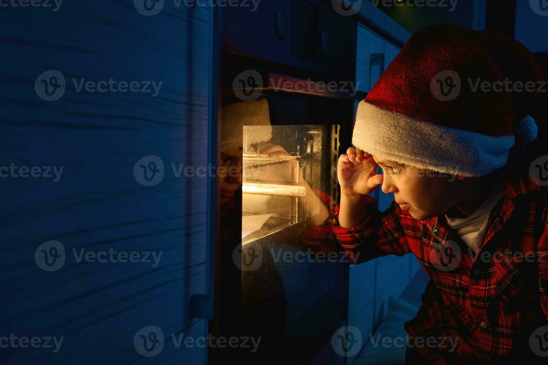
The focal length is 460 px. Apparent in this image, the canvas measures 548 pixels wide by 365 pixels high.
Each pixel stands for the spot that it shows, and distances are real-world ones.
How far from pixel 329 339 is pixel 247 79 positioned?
0.74 m

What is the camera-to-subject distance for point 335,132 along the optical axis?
43.3 inches

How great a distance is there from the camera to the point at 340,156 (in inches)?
38.3

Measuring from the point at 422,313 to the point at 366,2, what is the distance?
797 millimetres

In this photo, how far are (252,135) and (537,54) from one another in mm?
1451

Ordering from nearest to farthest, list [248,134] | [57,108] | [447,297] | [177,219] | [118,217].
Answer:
[57,108] < [118,217] < [177,219] < [248,134] < [447,297]

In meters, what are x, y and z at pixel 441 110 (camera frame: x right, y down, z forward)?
(0.26, -0.11, 0.69)

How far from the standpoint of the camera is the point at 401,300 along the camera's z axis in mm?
1742

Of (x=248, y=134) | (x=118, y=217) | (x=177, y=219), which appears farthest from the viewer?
(x=248, y=134)

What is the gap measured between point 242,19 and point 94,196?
0.35m

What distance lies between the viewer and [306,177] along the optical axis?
104 cm

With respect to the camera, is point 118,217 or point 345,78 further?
point 345,78

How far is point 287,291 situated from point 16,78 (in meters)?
0.68

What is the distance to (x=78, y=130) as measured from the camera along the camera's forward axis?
45 cm

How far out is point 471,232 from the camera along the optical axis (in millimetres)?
910

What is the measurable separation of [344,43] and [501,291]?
63cm

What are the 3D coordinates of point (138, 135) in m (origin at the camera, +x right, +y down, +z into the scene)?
(-0.16, -0.06, 0.54)

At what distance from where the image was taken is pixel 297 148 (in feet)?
3.21

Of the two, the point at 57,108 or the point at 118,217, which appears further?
the point at 118,217

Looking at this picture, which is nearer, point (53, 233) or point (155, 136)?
point (53, 233)

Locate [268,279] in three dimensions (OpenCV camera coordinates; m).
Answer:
(-0.01, 0.18, 0.86)

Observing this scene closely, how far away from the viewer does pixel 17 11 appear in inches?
15.2

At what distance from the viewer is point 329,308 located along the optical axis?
113 centimetres
